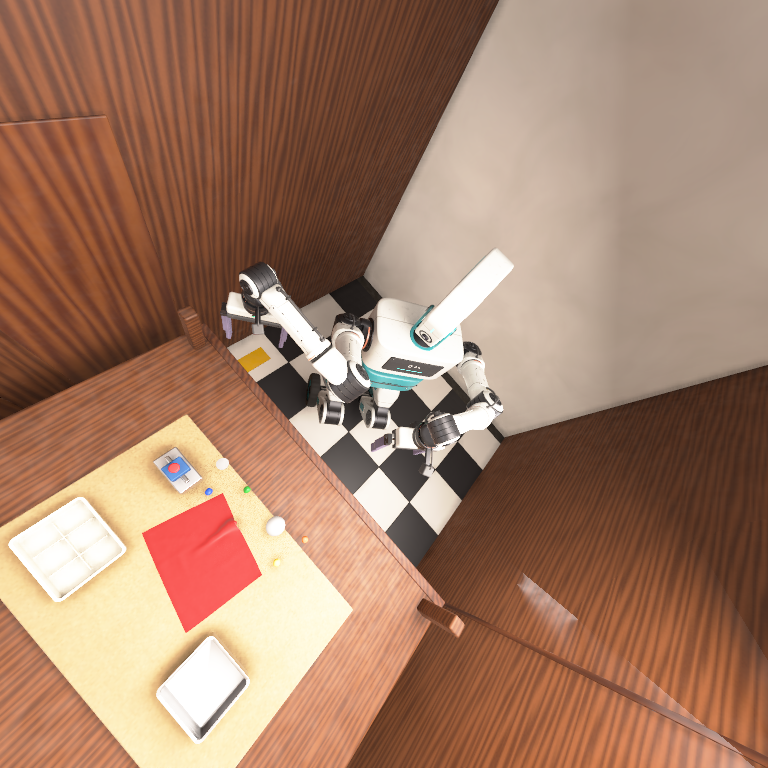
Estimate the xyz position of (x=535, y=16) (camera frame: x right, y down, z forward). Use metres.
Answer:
(0.553, -1.343, 1.096)

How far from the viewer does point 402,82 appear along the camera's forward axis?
112.5cm

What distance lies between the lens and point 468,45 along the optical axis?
1209 mm

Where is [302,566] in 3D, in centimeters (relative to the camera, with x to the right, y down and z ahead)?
(-26.7, 59.8, 98.3)

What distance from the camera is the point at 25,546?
0.76 m

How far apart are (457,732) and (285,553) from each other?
0.75 metres

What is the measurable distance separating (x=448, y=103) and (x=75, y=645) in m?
2.35

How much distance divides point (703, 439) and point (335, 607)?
57.92 inches

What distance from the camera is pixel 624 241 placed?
50.48 inches

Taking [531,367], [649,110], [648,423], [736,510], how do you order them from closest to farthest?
[736,510] → [649,110] → [648,423] → [531,367]

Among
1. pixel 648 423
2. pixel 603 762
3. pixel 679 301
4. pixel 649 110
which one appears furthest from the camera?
pixel 648 423

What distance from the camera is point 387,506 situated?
1873 millimetres

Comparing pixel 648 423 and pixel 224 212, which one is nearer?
pixel 224 212

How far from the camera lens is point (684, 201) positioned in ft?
3.64

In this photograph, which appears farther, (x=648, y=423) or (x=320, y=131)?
(x=648, y=423)

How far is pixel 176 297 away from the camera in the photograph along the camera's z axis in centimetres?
120.3

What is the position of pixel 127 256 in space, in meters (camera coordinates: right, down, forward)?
(-0.781, -0.388, 0.913)

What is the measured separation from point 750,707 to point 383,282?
7.862ft

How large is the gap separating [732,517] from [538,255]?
4.117ft

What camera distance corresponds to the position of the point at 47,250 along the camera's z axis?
0.75m

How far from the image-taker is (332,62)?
882 millimetres

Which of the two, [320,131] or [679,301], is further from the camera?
[679,301]

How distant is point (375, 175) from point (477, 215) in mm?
576
